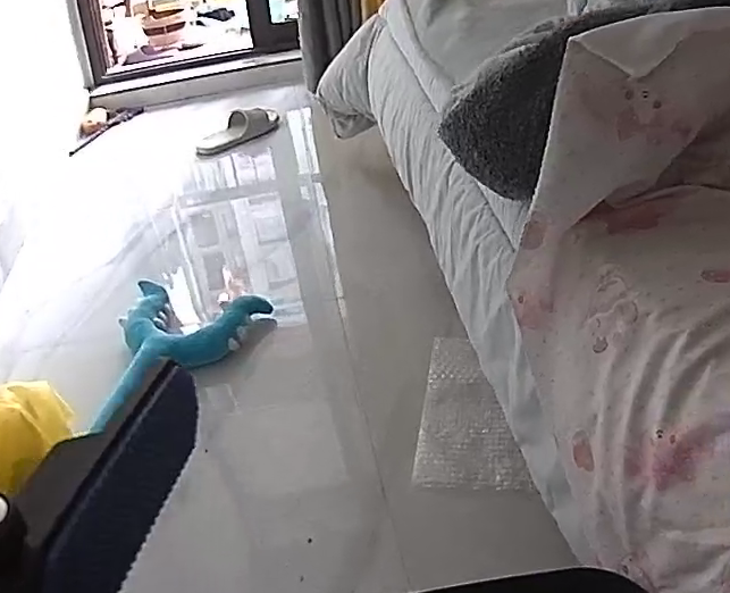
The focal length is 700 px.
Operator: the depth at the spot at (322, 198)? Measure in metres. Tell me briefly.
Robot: The spot at (322, 198) is at a depth of 1.498 m.
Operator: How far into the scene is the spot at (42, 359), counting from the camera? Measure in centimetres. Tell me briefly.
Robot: The estimated depth of the spot at (42, 359) from the camera is 113.5 cm.
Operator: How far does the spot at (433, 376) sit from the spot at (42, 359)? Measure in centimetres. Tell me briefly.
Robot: distance from the spot at (42, 359) to the spot at (433, 376) is roughly 67.4 cm
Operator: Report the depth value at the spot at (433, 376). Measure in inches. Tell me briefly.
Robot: The camera is separated from the spot at (433, 376) by 39.5 in.
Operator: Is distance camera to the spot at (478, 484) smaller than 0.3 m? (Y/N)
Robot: N
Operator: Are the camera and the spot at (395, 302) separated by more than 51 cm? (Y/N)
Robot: Y
